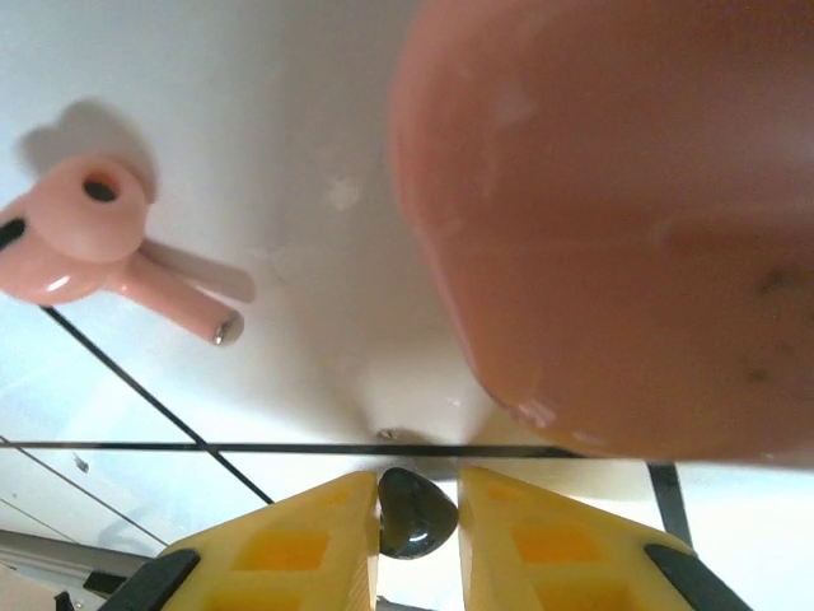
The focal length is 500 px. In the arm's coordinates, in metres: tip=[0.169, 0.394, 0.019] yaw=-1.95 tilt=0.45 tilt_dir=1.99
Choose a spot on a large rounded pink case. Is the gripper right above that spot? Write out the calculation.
Large rounded pink case: at (623, 217)
Spot straight below the gripper: (417, 496)
Offset right in the picture: about 0.020 m
Offset up in the picture: about 0.062 m
Picture right, in the arm's axes = (cos(yaw), sin(yaw)) = (cos(-1.95), sin(-1.95)) = (-0.370, -0.929)
Picture up, in the arm's axes = (-sin(yaw), cos(yaw)) = (0.929, -0.370)
Move = offset right * picture right + offset up * picture up = 0.020 * (-0.370, -0.929) + 0.062 * (0.929, -0.370) = (0.050, -0.042) m
New position = tip + move = (0.169, 0.394) + (0.050, -0.042) = (0.219, 0.352) m
Distance to move = sqrt(0.050^2 + (-0.042)^2) = 0.065 m
Lined up (within 0.02 m)? 0.065 >= 0.02, so no
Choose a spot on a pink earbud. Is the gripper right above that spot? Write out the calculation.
Pink earbud: at (88, 237)
Spot straight below the gripper: (417, 496)
Offset right in the picture: about -0.038 m
Offset up in the picture: about 0.056 m
Picture right, in the arm's axes = (cos(yaw), sin(yaw)) = (cos(-1.95), sin(-1.95)) = (-0.370, -0.929)
Picture up, in the arm's axes = (-sin(yaw), cos(yaw)) = (0.929, -0.370)
Move = offset right * picture right + offset up * picture up = -0.038 * (-0.370, -0.929) + 0.056 * (0.929, -0.370) = (0.066, 0.015) m
New position = tip + move = (0.169, 0.394) + (0.066, 0.015) = (0.235, 0.409) m
Distance to move = sqrt(0.066^2 + 0.015^2) = 0.068 m
Lined up (within 0.02 m)? 0.068 >= 0.02, so no
